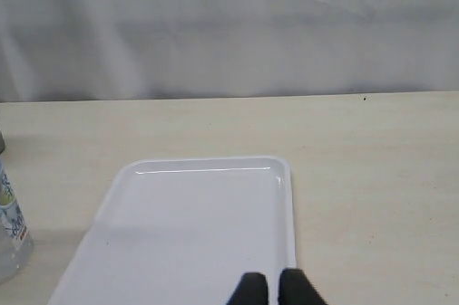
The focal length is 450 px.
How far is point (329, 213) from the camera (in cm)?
44.4
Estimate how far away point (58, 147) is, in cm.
57.9
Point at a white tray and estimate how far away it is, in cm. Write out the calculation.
Pixel: (176, 234)
Edge pixels: (74, 257), (294, 249)
Size in the image = sqrt((294 - 74)^2 + (257 - 249)^2) = 220 px
True size ≈ 19.4 cm
Depth = focal length * true size / size in the image = 450 * 19.4 / 220 = 39.7 cm
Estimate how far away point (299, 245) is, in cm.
40.6
